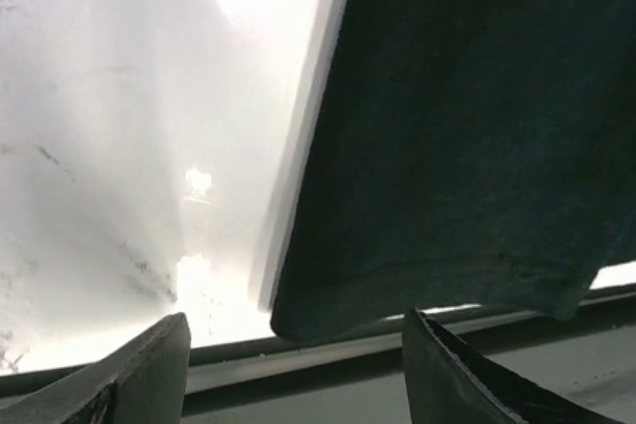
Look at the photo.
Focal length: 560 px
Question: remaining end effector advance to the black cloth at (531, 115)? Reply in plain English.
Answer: The black cloth at (531, 115) is 5.4 centimeters ahead.

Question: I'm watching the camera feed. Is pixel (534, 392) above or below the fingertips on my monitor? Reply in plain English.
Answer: Pixel (534, 392) appears below the fingertips in the photo.

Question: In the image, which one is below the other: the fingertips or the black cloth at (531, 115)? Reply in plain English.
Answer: In the image, the fingertips are below the black cloth at (531, 115).

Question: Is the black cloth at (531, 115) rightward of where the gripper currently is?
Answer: Yes.

